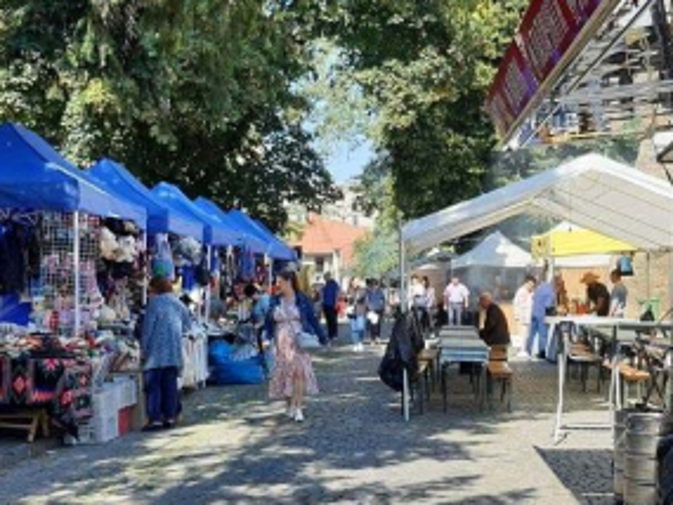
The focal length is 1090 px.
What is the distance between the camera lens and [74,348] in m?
10.7

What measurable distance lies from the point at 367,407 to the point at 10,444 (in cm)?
481

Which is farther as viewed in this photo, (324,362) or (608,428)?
(324,362)

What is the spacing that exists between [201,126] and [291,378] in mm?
12390

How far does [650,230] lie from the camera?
664 inches

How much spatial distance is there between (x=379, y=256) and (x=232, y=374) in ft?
189

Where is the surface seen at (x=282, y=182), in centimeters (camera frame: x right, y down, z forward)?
(-147, -187, 2957)

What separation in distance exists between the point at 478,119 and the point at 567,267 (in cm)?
711

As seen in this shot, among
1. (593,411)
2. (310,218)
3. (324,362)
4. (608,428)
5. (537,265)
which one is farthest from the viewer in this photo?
(310,218)

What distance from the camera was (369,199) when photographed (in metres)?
41.5

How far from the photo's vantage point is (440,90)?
28407 mm

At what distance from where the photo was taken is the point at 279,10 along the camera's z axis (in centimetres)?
1546

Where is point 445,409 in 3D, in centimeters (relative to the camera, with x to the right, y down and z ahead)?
(133, 192, 1319)

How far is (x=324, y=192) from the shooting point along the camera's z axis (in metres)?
30.2

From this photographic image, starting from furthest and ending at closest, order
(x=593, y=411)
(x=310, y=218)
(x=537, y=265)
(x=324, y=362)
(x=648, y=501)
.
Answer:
1. (x=310, y=218)
2. (x=537, y=265)
3. (x=324, y=362)
4. (x=593, y=411)
5. (x=648, y=501)

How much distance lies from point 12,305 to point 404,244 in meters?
6.18

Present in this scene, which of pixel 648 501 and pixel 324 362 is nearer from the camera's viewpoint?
pixel 648 501

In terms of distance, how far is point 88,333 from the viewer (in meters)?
11.9

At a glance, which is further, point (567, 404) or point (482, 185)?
point (482, 185)

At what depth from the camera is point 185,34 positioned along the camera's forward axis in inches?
452

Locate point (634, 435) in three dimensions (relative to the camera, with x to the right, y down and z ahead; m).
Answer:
(2.03, 1.25, 7.35)

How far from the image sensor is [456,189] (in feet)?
97.5

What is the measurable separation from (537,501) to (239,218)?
15601 millimetres
